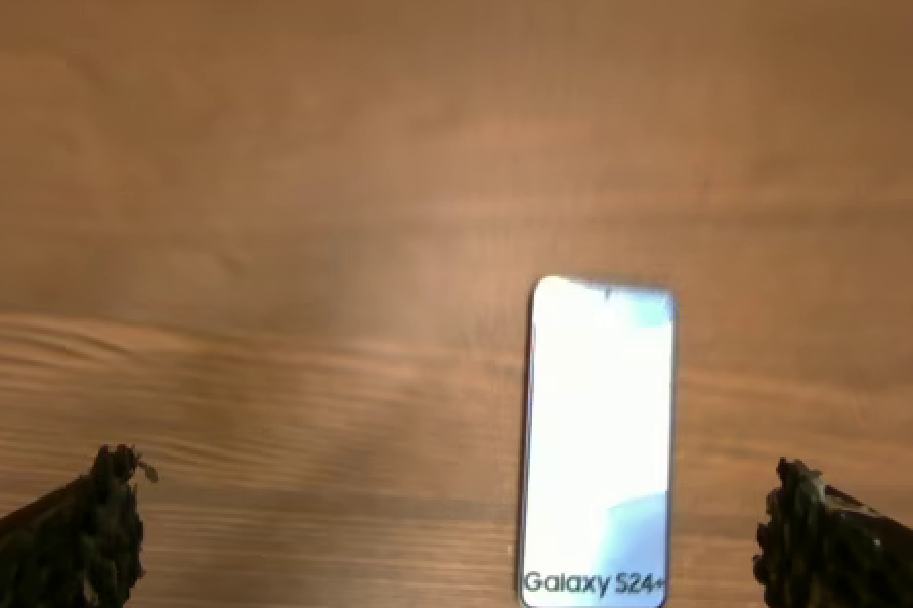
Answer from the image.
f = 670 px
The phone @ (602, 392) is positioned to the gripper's right.
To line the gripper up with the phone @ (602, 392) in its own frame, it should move 0.073 m to the right and 0.133 m down.
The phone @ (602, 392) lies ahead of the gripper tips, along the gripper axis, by 0.208 m.
